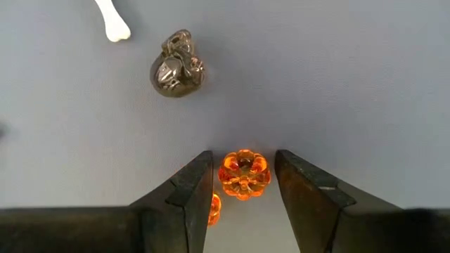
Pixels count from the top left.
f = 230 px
If y counts upward from the bottom of the image, does max(y of the dark grey skull, y of the white bone) equal the y of the dark grey skull?
A) yes
B) no
B
After a horizontal flip of this frame, like a selfie preview, where would the white bone appear: right or left?
A) right
B) left
A
If a marble started at the white bone and rolled straight toward the left edge of the photo, would it cross the photo's centre line?
A) yes
B) no
B
